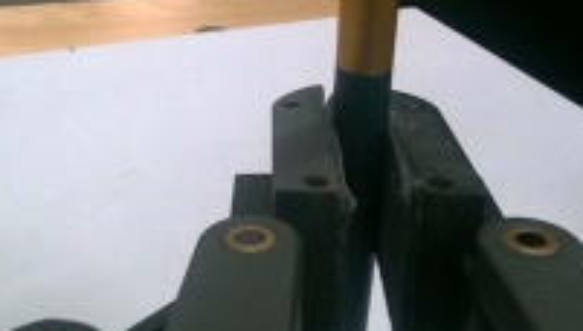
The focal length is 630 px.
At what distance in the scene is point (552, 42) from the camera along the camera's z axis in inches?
46.37

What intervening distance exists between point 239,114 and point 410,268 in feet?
1.071

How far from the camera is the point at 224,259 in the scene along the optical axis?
70mm

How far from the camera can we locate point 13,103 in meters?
0.345

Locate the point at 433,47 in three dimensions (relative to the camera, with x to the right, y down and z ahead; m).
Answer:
(0.132, -0.110, 0.583)

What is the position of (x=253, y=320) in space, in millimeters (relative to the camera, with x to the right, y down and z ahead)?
(-4, 15, 61)

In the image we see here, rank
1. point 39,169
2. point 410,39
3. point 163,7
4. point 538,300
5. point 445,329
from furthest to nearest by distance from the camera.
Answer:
point 410,39
point 163,7
point 39,169
point 445,329
point 538,300

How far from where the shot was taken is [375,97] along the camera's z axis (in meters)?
0.093

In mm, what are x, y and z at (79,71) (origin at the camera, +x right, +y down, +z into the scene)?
(-131, -59, 387)

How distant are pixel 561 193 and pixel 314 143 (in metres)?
0.392

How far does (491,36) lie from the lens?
1.267m

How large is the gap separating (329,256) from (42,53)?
35.9 centimetres

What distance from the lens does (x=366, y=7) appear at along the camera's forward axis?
8.7 centimetres

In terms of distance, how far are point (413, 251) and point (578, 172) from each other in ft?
1.416

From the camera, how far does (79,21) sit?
479mm

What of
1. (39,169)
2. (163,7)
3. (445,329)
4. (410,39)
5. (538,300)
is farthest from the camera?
(410,39)

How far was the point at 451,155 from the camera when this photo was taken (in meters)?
0.088

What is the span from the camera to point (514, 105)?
0.526 metres

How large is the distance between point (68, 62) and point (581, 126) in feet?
1.346

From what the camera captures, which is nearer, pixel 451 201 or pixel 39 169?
pixel 451 201

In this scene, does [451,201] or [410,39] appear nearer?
[451,201]

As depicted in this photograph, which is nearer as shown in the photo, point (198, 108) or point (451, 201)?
point (451, 201)

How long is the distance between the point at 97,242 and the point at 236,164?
0.328ft
